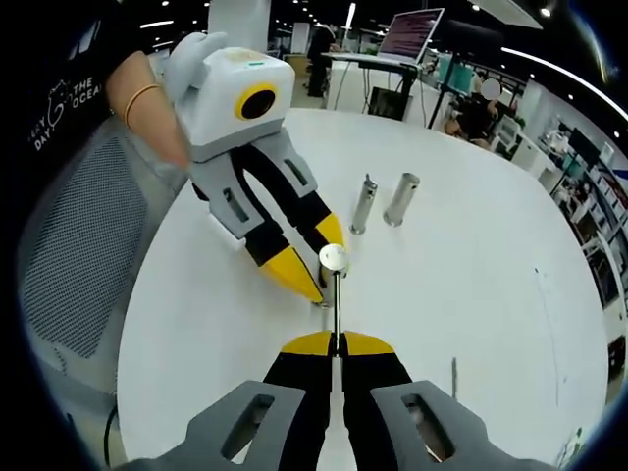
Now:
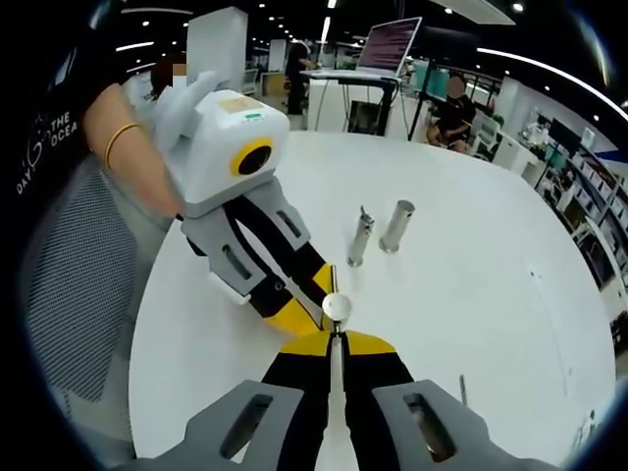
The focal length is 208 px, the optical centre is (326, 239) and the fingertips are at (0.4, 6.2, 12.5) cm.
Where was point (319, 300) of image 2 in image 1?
[317, 249]
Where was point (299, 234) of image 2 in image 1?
[306, 182]
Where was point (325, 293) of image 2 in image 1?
[326, 242]
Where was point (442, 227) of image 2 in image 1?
[448, 209]
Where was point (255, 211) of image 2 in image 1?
[261, 158]
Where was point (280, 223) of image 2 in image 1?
[286, 170]
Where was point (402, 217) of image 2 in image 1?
[406, 189]
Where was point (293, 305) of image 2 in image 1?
[290, 255]
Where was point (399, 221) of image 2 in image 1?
[404, 193]
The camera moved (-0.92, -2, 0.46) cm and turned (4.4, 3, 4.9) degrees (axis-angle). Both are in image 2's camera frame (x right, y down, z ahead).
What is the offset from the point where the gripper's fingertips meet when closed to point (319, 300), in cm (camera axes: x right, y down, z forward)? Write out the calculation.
In image 1: (317, 249)
Lens distortion: too large to triangulate
Estimated depth ~ 15.3 cm
Right of the camera = (x - centre x) * depth / focal length = (319 - 326) * 15.3 / 208 = -0.5 cm
Down from the camera = (y - centre y) * depth / focal length = (300 - 239) * 15.3 / 208 = 4.5 cm
Offset = (right, down, depth) - fingertips = (-0.5, 4.5, 15.3) - (0.4, 6.2, 12.5) = (-0.9, -1.7, 2.8) cm
Between the fingers? no
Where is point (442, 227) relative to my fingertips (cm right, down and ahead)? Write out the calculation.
In image 1: (448, 209)
Lens distortion: too large to triangulate
Estimated depth ~ 28.2 cm
Right of the camera ~ 17.5 cm
Down from the camera ~ -1.9 cm
Offset = (right, down, depth) - fingertips = (17.5, -1.9, 28.2) - (0.4, 6.2, 12.5) = (17.1, -8.1, 15.7) cm
Between the fingers? no
